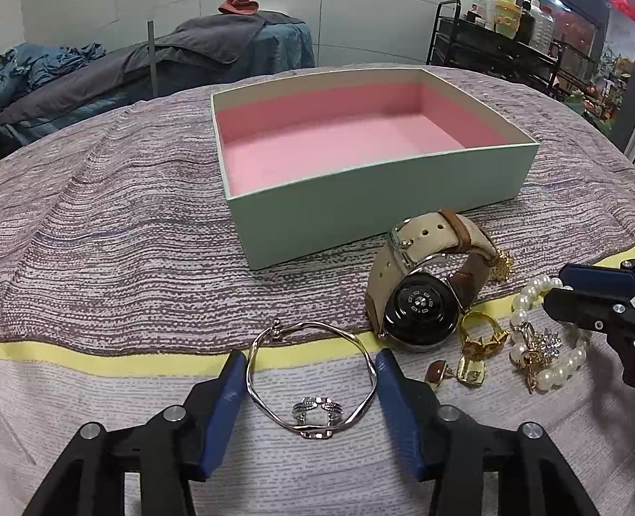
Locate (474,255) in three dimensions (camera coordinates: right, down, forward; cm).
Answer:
(6.8, -0.2, 11.8)

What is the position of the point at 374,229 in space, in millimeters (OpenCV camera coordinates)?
(31, -16, 163)

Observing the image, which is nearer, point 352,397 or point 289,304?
point 352,397

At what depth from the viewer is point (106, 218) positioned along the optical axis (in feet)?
0.569

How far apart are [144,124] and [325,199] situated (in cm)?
27.3

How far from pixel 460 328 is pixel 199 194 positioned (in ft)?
0.593

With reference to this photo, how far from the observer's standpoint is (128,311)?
5.12 inches

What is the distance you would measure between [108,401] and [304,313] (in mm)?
102

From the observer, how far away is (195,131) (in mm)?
256

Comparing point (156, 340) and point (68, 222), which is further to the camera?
point (68, 222)

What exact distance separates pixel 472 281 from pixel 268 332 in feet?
0.313

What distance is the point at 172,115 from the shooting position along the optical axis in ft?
0.939

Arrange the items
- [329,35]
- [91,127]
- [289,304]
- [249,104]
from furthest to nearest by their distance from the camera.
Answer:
[329,35] > [91,127] > [249,104] > [289,304]

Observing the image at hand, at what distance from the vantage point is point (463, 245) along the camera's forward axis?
0.298 feet

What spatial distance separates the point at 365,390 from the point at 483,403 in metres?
0.053

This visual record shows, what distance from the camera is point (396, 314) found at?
0.129 metres

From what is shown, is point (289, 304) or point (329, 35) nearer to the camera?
point (289, 304)

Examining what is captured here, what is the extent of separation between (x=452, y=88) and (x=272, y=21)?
2.657ft

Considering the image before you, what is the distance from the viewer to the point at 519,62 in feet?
1.943

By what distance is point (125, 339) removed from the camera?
12.0 centimetres

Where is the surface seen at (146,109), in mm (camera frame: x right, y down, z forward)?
(-220, -198, 314)

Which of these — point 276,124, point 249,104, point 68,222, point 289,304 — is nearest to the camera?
point 289,304

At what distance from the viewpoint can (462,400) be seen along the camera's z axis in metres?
0.106
